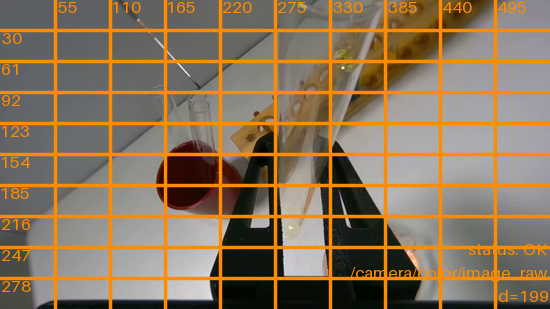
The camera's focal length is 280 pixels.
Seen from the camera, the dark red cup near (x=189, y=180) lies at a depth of 354 millimeters.
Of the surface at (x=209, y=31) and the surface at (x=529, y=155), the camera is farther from the surface at (x=209, y=31).
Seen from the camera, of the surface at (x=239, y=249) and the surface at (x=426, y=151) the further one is the surface at (x=426, y=151).
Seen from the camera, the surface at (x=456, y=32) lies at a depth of 377 millimeters.
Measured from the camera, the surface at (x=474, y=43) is 363 millimeters away.
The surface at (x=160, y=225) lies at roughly 400 millimeters from the camera.
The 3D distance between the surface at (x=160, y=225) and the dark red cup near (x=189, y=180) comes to 99 millimeters.
